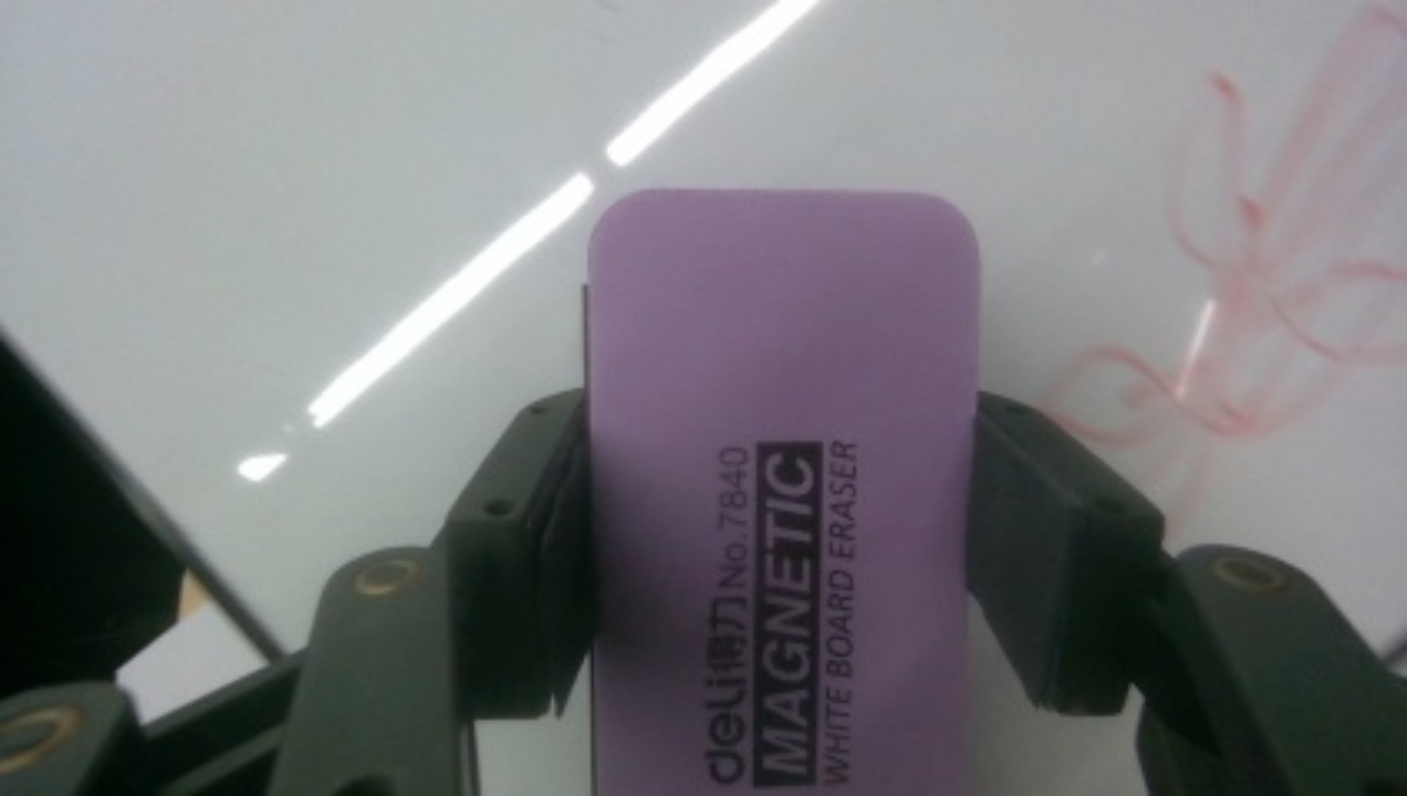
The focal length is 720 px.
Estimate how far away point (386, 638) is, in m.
0.06
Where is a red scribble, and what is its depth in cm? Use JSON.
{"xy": [1272, 230], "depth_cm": 12.3}
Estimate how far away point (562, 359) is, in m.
0.12
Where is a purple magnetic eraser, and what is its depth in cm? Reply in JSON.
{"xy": [784, 376], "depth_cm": 8.1}
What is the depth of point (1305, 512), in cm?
12.8
